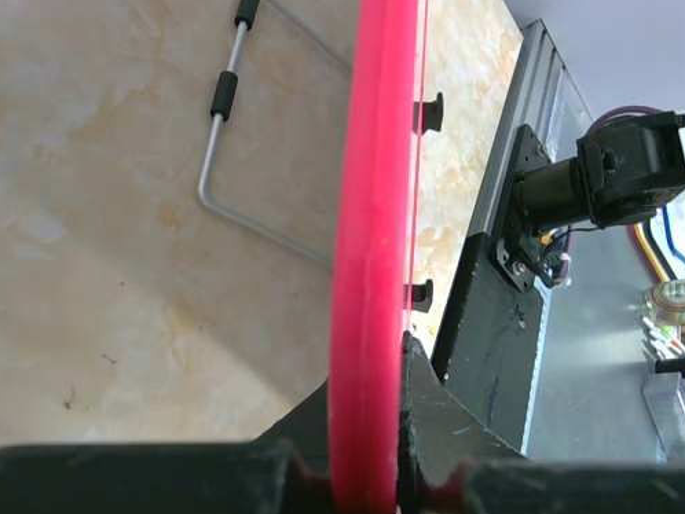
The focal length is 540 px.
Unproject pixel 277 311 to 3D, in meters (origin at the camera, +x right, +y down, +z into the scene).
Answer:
(-0.036, 0.030, 0.299)

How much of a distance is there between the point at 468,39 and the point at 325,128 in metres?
0.268

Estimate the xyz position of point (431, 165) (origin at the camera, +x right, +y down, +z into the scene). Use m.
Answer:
(0.073, -0.075, 0.441)

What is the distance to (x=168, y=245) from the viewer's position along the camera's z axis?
26.3 cm

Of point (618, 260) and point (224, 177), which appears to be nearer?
point (224, 177)

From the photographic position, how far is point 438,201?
436 millimetres

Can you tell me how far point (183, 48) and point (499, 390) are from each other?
0.337 metres

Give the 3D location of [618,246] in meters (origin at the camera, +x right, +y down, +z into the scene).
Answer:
(0.403, -0.015, 0.759)

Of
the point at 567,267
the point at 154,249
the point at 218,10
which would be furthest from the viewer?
the point at 567,267

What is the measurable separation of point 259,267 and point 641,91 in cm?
71.0

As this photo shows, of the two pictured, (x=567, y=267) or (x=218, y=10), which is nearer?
(x=218, y=10)

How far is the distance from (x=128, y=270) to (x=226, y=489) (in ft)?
0.759

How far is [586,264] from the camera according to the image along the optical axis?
650mm

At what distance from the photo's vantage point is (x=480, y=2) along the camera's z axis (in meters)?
0.592

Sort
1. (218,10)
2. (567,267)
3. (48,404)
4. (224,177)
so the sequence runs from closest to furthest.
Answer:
1. (48,404)
2. (224,177)
3. (218,10)
4. (567,267)

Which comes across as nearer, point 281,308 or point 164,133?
point 164,133

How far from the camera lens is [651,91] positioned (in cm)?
75.6

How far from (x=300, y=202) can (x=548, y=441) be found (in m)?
0.333

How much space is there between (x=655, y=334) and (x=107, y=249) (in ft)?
2.627

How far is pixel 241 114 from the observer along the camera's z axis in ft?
1.026

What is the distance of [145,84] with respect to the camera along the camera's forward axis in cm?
27.4

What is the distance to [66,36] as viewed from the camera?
251 mm

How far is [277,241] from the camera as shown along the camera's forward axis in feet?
1.019
